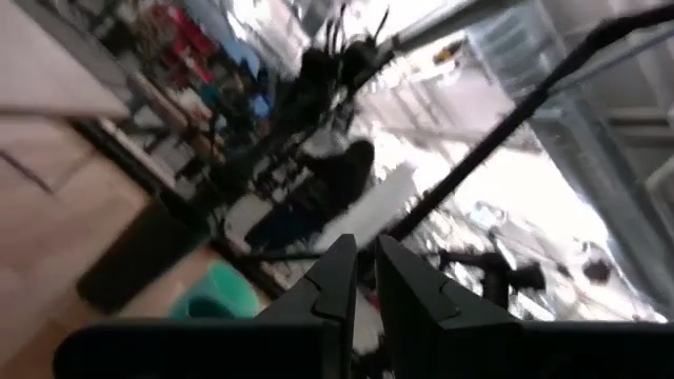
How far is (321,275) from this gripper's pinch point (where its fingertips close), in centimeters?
3.7

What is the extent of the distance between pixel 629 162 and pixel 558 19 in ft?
4.001

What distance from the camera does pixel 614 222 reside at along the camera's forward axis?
275.7 cm

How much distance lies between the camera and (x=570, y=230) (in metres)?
3.635

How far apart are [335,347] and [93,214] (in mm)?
555

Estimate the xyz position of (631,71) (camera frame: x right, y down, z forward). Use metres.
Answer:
(1.803, -0.751, 2.084)

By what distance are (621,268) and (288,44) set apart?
432.7 cm

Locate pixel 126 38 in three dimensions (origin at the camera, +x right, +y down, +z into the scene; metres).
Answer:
(-2.617, -1.901, 4.158)

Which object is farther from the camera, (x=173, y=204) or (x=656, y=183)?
(x=656, y=183)

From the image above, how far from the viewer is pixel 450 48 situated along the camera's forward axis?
342.1 centimetres

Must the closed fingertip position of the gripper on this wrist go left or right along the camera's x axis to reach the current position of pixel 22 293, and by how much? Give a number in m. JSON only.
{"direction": "left", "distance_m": 0.294}

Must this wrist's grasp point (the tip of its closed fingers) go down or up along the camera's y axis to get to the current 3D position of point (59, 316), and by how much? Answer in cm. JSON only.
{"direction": "down", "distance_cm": 9.6}

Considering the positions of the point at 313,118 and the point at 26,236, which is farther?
the point at 313,118

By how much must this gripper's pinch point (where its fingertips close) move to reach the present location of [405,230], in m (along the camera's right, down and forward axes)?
(0.147, 0.069, 0.698)

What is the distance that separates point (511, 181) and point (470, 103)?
3.175 ft

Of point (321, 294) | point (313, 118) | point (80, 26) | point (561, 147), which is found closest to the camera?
point (321, 294)

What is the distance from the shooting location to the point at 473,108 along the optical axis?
12.259 ft

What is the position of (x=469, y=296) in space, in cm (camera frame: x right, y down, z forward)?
(2.5, 2.0, 6.7)

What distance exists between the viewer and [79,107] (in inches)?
12.81

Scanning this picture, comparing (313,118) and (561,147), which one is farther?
(561,147)

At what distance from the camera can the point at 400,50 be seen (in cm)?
287.1

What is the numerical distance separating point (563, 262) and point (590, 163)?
174.2cm

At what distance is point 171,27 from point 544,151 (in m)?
4.385

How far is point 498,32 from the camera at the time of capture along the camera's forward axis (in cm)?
232.1

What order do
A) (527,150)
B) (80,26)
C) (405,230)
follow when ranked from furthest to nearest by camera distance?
(80,26) → (527,150) → (405,230)

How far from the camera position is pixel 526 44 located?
225.6 centimetres

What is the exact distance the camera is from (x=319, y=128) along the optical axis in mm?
604
